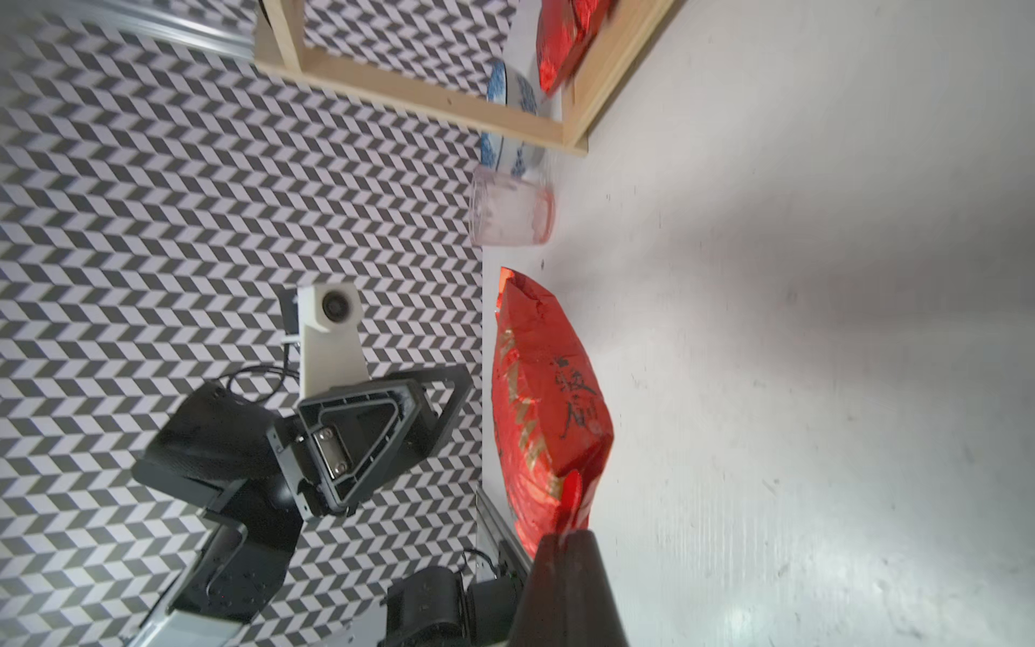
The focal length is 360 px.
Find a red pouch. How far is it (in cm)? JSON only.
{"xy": [555, 434], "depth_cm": 8.7}
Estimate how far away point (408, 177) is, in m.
0.678
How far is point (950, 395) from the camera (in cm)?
10.3
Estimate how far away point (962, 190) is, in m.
0.101
